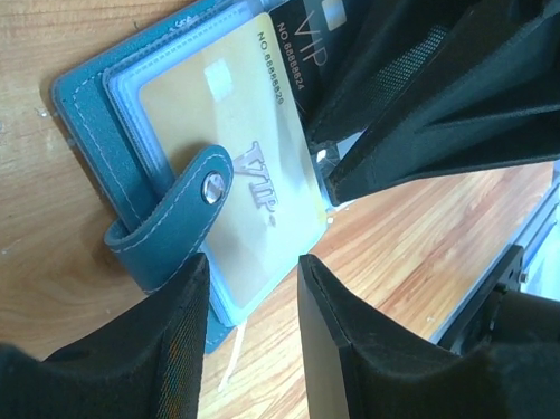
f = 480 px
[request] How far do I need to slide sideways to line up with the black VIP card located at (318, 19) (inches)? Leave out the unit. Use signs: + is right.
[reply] 0.8
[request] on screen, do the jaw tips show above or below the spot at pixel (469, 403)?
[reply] above
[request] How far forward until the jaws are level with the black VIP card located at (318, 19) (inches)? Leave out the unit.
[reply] 2.9
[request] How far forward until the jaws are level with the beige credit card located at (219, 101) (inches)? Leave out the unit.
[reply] 1.3
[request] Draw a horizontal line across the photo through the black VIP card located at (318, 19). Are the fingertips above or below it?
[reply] below
